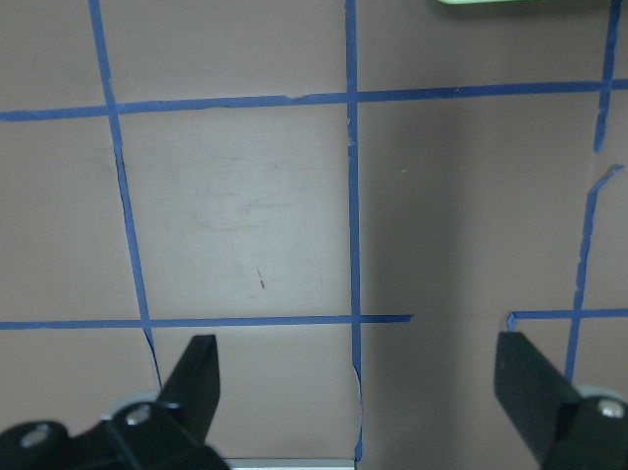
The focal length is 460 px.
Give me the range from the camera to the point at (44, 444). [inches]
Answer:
3.6 inches.
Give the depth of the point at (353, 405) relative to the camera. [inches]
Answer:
21.3 inches.
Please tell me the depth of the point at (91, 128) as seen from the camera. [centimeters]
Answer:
46.5 centimeters.
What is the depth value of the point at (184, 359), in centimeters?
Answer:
12.5 centimeters.
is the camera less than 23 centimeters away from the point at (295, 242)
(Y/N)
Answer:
N.
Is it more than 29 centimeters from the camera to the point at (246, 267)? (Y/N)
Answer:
Y.
